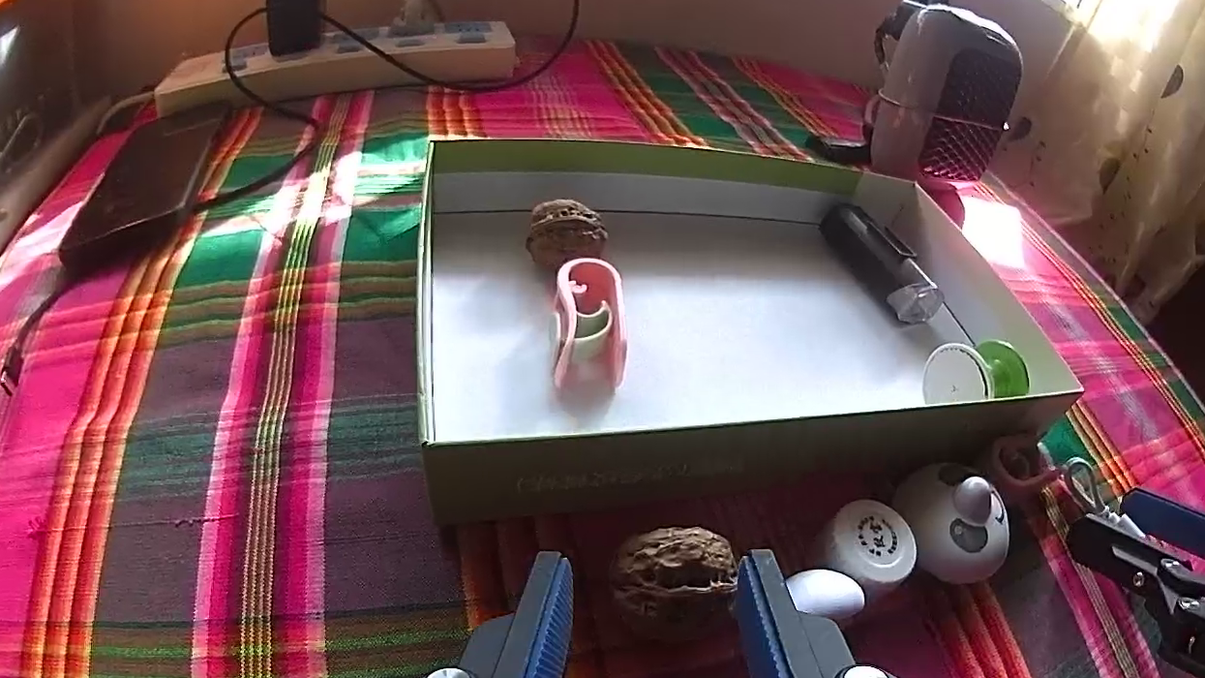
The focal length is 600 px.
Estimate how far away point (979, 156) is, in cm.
34.8
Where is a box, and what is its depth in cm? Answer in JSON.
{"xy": [762, 363], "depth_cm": 21.1}
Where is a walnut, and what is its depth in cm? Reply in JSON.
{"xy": [671, 577], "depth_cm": 12.6}
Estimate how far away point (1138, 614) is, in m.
0.174
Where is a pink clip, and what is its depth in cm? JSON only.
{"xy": [590, 306], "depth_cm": 19.4}
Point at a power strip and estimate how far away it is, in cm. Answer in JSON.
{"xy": [461, 48], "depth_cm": 31.8}
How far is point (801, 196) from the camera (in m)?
0.269
